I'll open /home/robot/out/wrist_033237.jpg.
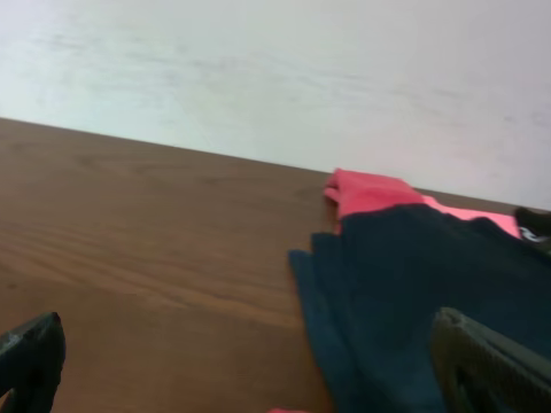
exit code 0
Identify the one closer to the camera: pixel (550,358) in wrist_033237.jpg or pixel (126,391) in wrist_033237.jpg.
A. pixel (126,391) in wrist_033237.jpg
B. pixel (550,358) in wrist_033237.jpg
A. pixel (126,391) in wrist_033237.jpg
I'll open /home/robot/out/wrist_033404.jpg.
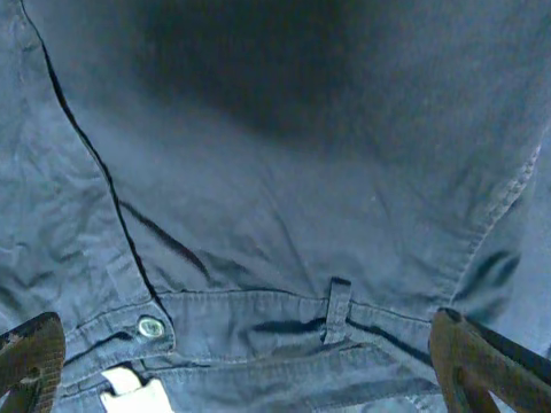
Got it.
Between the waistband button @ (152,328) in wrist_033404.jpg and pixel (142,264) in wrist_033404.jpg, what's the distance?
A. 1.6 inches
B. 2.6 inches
A. 1.6 inches
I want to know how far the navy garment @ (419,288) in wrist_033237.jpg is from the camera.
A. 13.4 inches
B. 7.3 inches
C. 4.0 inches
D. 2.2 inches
A. 13.4 inches
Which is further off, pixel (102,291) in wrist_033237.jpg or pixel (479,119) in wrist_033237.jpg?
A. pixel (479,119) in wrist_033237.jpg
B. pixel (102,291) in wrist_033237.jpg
A. pixel (479,119) in wrist_033237.jpg
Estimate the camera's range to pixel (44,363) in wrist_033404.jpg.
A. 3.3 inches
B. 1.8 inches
A. 3.3 inches
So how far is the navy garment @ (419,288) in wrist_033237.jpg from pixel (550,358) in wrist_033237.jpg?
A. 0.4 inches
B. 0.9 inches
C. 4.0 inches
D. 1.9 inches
C. 4.0 inches
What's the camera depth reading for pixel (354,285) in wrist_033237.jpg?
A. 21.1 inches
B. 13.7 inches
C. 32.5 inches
B. 13.7 inches
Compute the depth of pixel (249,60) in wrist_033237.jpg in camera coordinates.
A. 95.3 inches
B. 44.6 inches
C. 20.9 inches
C. 20.9 inches
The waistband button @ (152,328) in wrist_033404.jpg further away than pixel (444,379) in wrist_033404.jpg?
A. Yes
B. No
A. Yes
